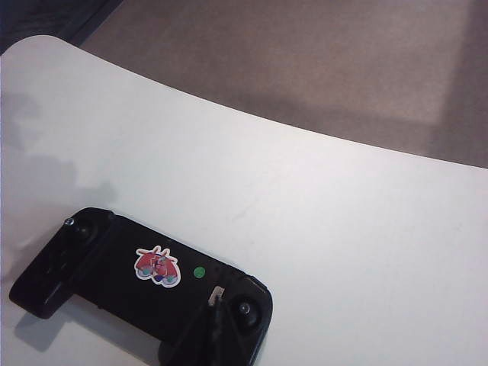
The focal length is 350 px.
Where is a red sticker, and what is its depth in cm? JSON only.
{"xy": [157, 265], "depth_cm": 30.7}
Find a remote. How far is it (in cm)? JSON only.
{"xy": [145, 286], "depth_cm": 29.8}
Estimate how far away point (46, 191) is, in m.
0.378
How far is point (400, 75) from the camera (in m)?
1.181
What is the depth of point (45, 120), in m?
0.419
